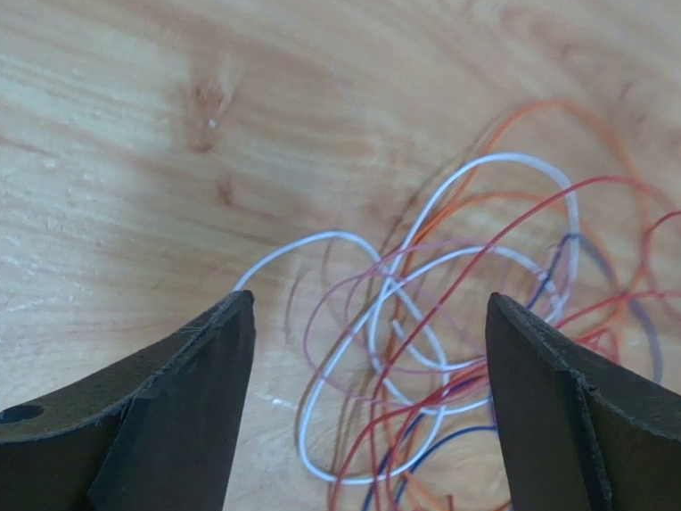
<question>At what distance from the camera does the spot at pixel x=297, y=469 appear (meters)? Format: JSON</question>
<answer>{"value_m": 0.234}</answer>
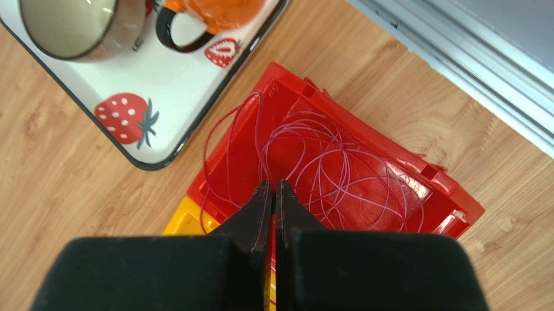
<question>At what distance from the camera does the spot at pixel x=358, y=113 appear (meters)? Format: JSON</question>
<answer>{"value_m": 0.249}</answer>
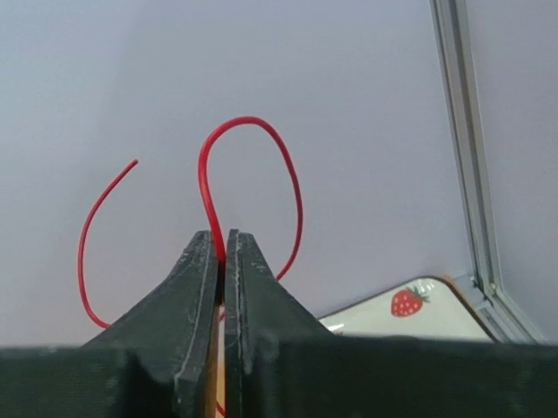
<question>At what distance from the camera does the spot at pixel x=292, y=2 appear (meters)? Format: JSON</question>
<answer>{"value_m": 0.655}</answer>
